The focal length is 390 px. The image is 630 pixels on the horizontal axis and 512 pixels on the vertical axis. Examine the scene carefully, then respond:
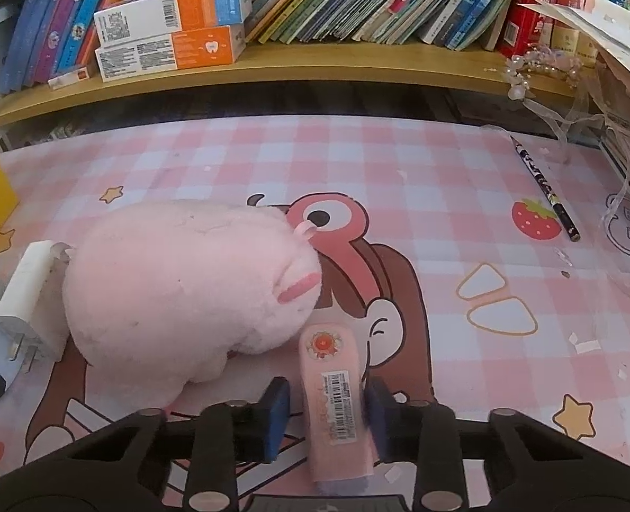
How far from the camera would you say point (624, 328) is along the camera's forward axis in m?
0.18

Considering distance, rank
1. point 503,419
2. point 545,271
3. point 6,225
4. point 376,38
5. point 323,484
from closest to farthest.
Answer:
point 503,419, point 323,484, point 545,271, point 6,225, point 376,38

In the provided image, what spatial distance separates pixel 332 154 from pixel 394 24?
18.5cm

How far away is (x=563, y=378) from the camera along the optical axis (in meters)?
0.16

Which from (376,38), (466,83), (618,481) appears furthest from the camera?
(376,38)

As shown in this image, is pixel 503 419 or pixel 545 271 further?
pixel 545 271

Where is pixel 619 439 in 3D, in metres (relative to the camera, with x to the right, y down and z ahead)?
(0.153, 0.088, 0.137)

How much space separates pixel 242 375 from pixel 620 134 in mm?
303

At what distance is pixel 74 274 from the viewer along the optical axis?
0.13 m

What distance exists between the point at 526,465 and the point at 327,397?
0.10 meters

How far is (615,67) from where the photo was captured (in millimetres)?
201

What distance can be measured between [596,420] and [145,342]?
0.680 feet

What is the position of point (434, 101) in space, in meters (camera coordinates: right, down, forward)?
(0.153, -0.204, 0.472)

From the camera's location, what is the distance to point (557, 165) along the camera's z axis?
0.29m

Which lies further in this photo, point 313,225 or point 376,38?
point 376,38

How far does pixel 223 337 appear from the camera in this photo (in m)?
0.14

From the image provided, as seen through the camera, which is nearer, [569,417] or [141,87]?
[569,417]

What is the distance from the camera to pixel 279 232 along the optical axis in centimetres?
15.6

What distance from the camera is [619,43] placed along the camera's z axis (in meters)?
0.16

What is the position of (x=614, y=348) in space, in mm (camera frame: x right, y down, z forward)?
(170, 48, 172)

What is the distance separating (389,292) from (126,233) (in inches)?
5.20

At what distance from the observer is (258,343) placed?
0.518 feet

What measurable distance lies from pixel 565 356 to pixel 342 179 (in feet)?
0.60
